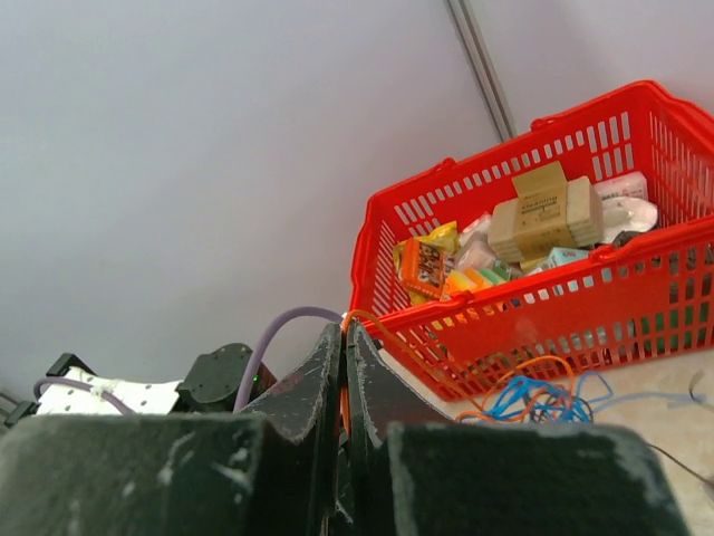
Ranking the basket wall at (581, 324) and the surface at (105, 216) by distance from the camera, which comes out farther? the surface at (105, 216)
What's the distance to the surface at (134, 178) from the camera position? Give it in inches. 26.0 inches
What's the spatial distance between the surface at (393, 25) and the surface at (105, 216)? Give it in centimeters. 57.0 centimeters
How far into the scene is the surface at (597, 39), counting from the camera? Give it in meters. 0.636 meters
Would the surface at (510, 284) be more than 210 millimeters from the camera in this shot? yes
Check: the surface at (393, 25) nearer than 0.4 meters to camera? no
